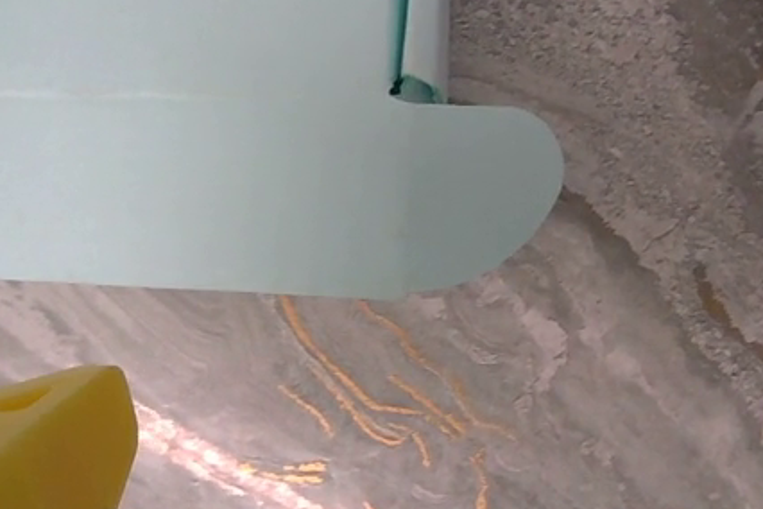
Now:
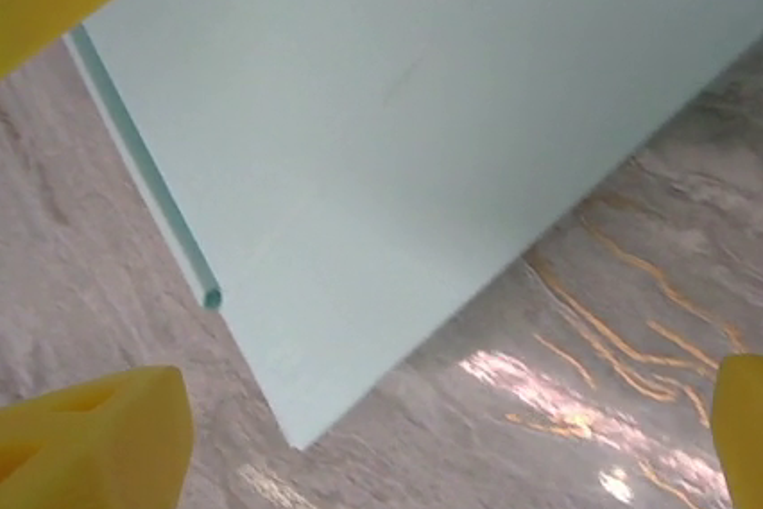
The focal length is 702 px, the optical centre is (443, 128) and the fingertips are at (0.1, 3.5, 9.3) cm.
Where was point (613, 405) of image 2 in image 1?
[347, 452]
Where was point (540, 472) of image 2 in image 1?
out of view
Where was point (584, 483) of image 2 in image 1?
out of view
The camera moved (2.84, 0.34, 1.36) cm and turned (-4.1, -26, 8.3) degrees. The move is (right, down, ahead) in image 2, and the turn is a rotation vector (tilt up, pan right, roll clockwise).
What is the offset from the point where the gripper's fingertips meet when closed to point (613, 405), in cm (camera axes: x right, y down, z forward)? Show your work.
Match in image 1: (347, 452)
Lens distortion: small
Corrected for the turn = (347, 452) rotated by (4.1, 26, -8.3) degrees = (718, 396)
Disparity in x = 718 - 613 = 105 px
Pixels from centre = 718 - 443 = 275 px
Depth = (focal length · move right - pixels from centre · move ahead) / disparity = (702 · 2.84 - 275 · 1.36) / 105 = (1993.68 - 374) / 105 = 1619.68 / 105 = 15.4 cm
Right of the camera = (x - centre x) · depth / focal length = (613 - 443) · 15.4 / 702 = 3.7 cm
Down from the camera = (y - centre y) · depth / focal length = (405 - 128) · 15.4 / 702 = 6.1 cm
From the fingertips = (right, down, depth) - fingertips = (3.7, 6.1, 15.4) - (0.1, 3.5, 9.3) = (3.6, 2.6, 6.1) cm
Between the fingers? no
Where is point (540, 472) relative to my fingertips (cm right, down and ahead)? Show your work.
Match in image 1: out of view, so can't triangulate
Depth by eye ≈ 16.6 cm
Right of the camera = (x - centre x) · depth / focal length = (540 - 443) · 16.6 / 702 = 2.3 cm
Down from the camera = (y - centre y) · depth / focal length = (472 - 128) · 16.6 / 702 = 8.1 cm
From the fingertips = (right, down, depth) - fingertips = (2.3, 8.1, 16.6) - (0.1, 3.5, 9.3) = (2.2, 4.6, 7.3) cm
Between the fingers? no
